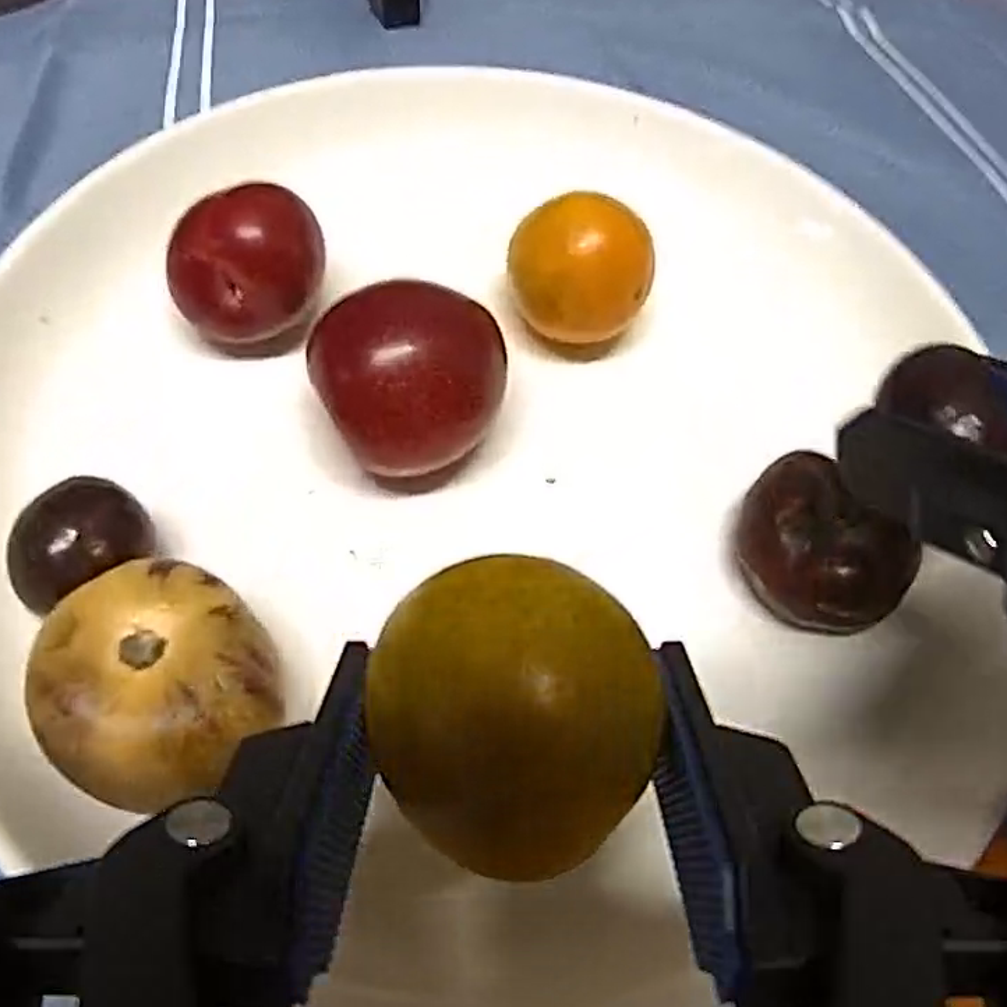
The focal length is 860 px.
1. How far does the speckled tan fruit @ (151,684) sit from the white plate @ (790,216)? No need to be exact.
0.20 metres
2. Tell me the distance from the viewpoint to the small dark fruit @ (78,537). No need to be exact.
0.14 metres
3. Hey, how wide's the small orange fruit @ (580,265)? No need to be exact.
0.04 metres
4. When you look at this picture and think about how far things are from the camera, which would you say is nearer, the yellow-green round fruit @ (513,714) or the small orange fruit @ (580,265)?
the yellow-green round fruit
